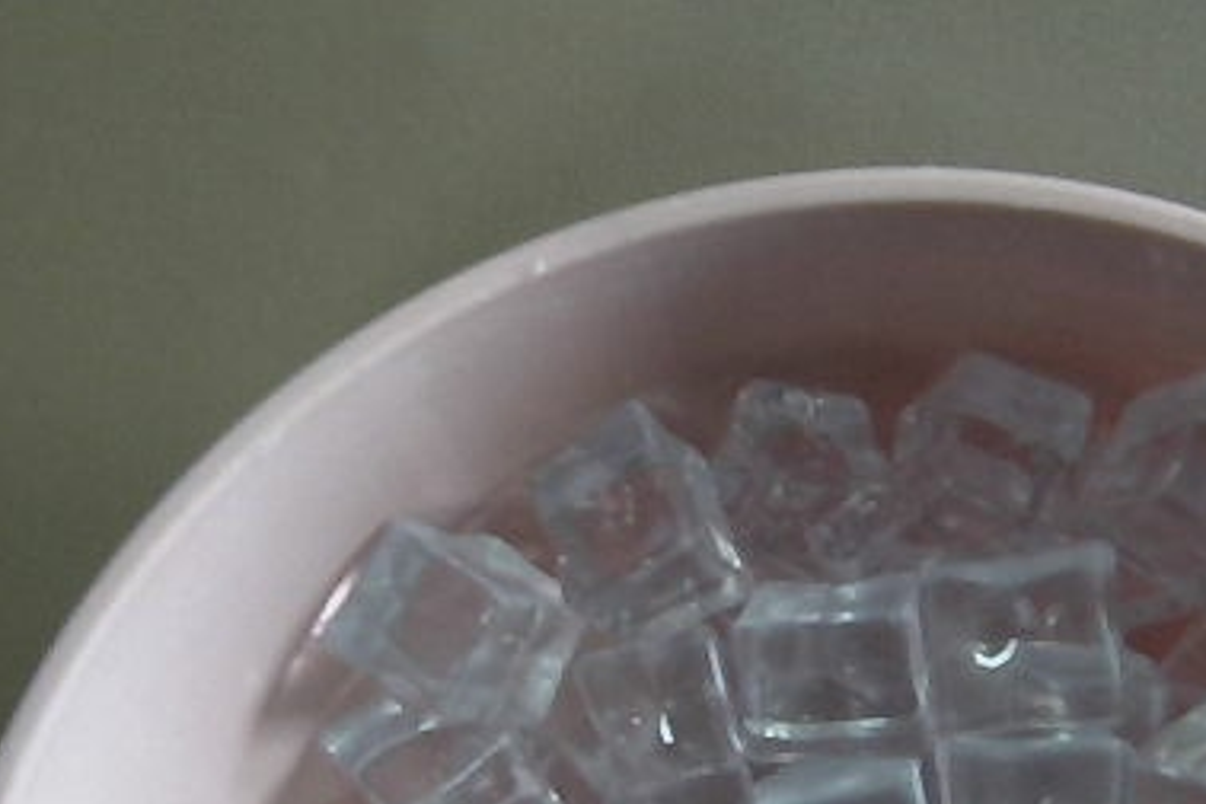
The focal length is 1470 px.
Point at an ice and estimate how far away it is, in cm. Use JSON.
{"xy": [626, 499], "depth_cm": 19.7}
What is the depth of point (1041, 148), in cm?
24.8
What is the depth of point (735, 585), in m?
0.20
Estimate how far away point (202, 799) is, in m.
0.19
